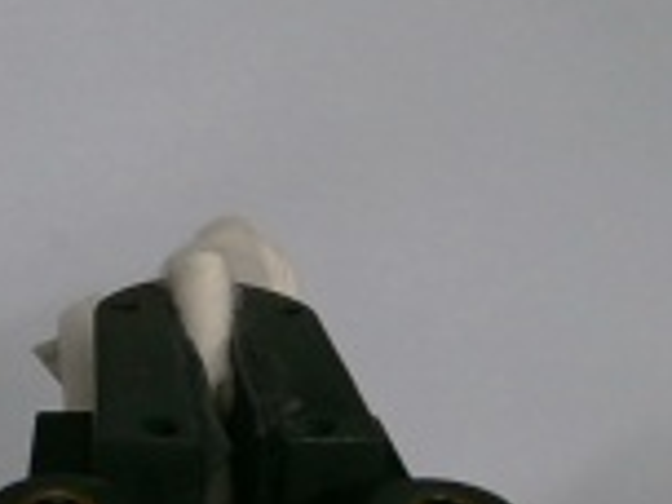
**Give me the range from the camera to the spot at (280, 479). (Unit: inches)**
Looks like 3.3 in.

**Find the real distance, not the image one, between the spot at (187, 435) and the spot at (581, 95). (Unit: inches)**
16.9 in or so.

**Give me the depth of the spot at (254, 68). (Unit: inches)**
About 16.4 in from the camera.

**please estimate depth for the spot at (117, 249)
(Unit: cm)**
34.3 cm, roughly.

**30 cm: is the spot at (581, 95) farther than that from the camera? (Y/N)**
Y

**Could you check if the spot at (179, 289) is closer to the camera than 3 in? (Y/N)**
N

